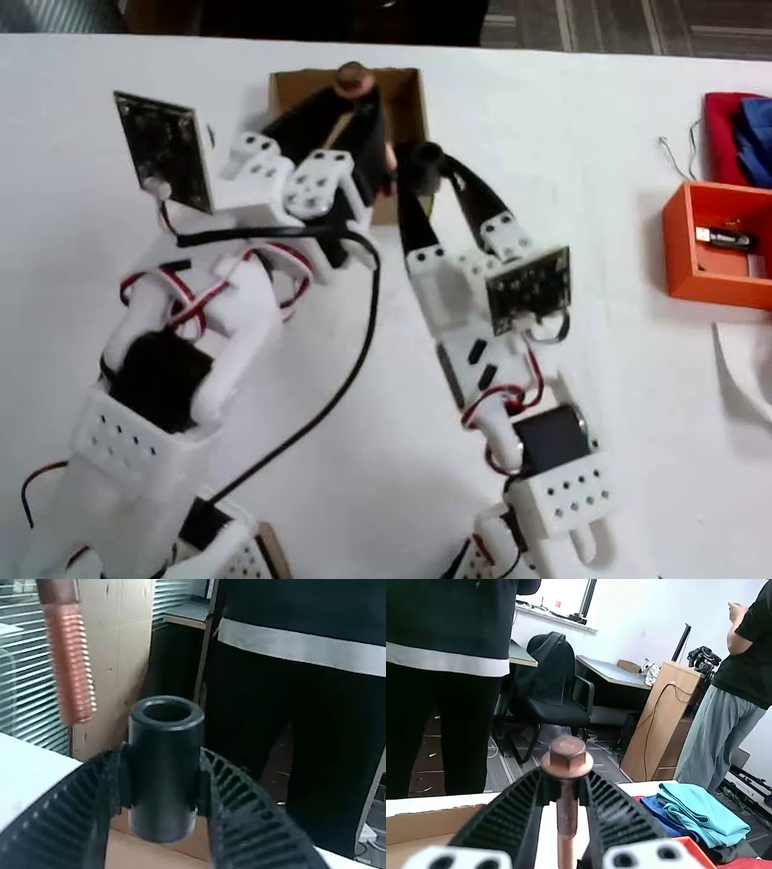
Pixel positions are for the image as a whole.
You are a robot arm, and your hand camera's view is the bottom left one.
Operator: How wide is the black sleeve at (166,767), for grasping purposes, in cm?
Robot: Around 2.2 cm, I'd say.
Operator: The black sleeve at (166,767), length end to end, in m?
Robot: I'd guess 0.046 m.
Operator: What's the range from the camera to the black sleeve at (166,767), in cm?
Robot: 12.8 cm, roughly.
